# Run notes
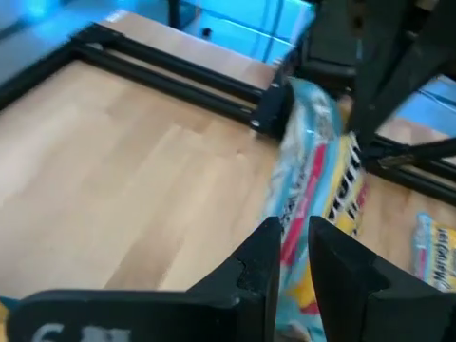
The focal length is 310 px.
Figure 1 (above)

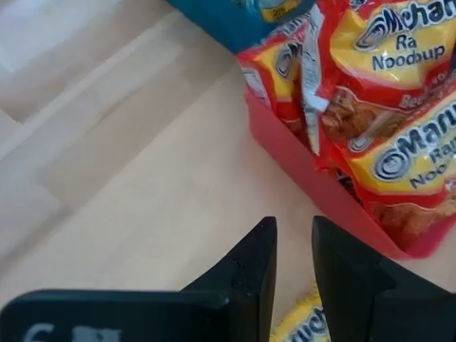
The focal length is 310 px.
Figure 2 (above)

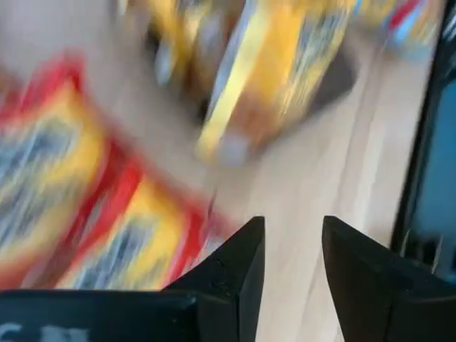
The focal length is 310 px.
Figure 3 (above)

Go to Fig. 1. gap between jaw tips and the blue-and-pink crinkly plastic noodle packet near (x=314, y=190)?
0.033 m

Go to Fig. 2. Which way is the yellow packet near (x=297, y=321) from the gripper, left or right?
Right

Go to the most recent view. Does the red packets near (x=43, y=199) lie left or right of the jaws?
Left

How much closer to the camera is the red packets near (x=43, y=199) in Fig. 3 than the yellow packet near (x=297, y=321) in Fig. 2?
0.069 m

